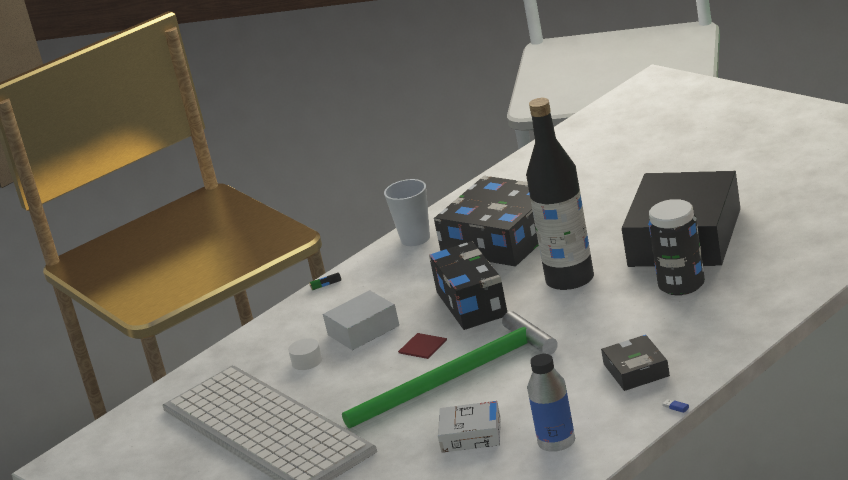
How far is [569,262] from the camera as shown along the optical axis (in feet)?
10.077

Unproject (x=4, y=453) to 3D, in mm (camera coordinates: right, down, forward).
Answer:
(-900, 458, 4343)

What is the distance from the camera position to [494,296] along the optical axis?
9.965ft

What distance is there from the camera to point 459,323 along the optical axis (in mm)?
3060

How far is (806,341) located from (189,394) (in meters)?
1.609

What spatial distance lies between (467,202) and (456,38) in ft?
8.800

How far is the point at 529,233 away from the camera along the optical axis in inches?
126.19

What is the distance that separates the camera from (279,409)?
2.914m

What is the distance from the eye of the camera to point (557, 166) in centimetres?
300.6

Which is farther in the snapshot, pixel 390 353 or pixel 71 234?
pixel 71 234

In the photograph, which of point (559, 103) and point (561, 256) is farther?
point (559, 103)

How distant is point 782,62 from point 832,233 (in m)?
2.311

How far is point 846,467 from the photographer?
3.747 metres

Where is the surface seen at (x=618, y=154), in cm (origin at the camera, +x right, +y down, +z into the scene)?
(33.3, -14.6, 346.3)

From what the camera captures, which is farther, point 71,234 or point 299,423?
point 71,234

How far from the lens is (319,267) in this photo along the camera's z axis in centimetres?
396.3

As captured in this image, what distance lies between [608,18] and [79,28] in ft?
5.790
